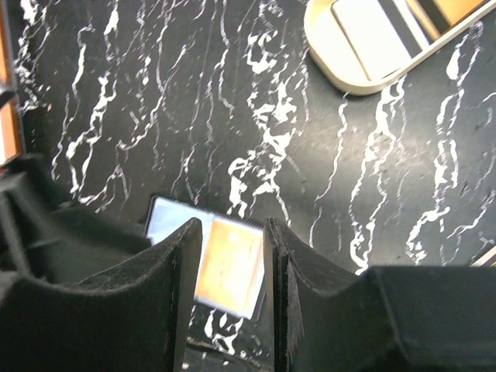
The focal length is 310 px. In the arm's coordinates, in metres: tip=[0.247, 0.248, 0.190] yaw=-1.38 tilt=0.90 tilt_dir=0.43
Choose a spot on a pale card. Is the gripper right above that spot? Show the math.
Pale card: at (372, 35)
Where the gripper would land: (284, 202)
Error right in the image ≈ 0.084 m
Error up in the image ≈ 0.159 m
Image right, in the arm's axes = (cos(yaw), sin(yaw)) = (cos(-1.38), sin(-1.38)) = (0.190, -0.982)
Image up, in the arm's axes = (-sin(yaw), cos(yaw)) = (0.982, 0.190)
Move = error right × image right + error up × image up = 0.084 × (0.190, -0.982) + 0.159 × (0.982, 0.190) = (0.172, -0.052) m
New position = tip + move = (0.247, 0.248) + (0.172, -0.052) = (0.419, 0.196) m
Distance to move = √(0.172² + (-0.052)²) = 0.180 m
Lined up (within 0.02 m)? 0.180 ≥ 0.02, so no
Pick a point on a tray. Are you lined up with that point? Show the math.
Tray: at (329, 70)
Where the gripper would land: (284, 202)
Error right in the image ≈ 0.045 m
Error up in the image ≈ 0.124 m
Image right, in the arm's axes = (cos(yaw), sin(yaw)) = (cos(-1.38), sin(-1.38)) = (0.190, -0.982)
Image up, in the arm's axes = (-sin(yaw), cos(yaw)) = (0.982, 0.190)
Move = error right × image right + error up × image up = 0.045 × (0.190, -0.982) + 0.124 × (0.982, 0.190) = (0.130, -0.021) m
New position = tip + move = (0.247, 0.248) + (0.130, -0.021) = (0.377, 0.227) m
Distance to move = √(0.130² + (-0.021)²) = 0.132 m
Lined up (within 0.02 m)? 0.132 ≥ 0.02, so no
